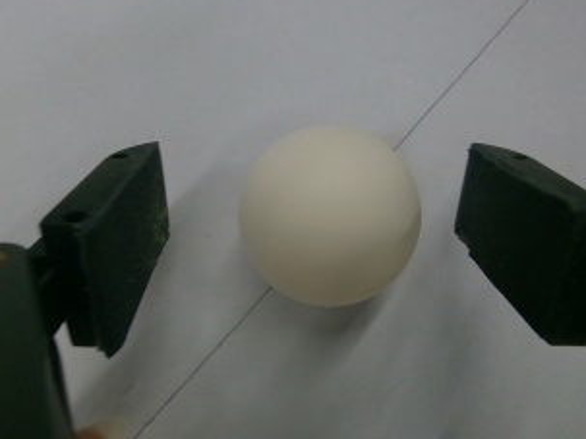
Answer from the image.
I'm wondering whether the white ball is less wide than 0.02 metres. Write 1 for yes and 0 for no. 0
